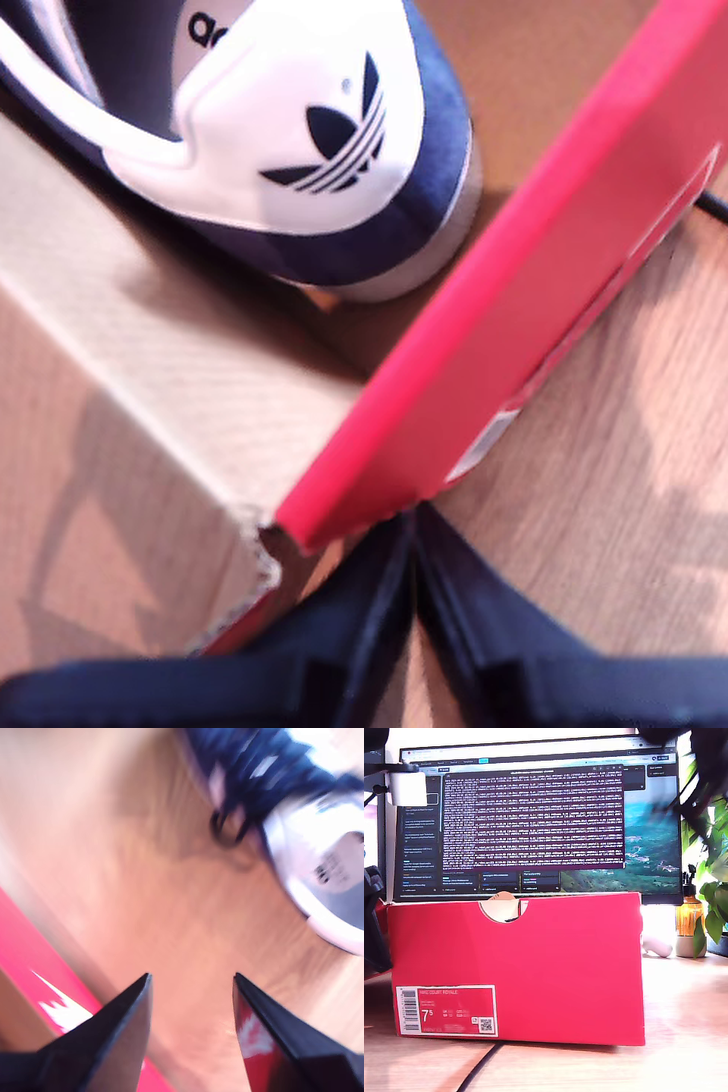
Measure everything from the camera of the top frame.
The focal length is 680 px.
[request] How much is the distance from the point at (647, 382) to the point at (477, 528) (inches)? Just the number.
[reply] 2.4
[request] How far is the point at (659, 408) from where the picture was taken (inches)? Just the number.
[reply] 6.9
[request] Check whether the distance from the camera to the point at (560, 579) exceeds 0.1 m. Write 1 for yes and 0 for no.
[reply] 1
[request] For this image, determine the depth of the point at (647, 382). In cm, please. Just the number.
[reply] 17.7
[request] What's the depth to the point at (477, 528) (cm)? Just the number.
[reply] 18.9
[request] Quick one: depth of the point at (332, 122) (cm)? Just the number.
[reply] 10.8
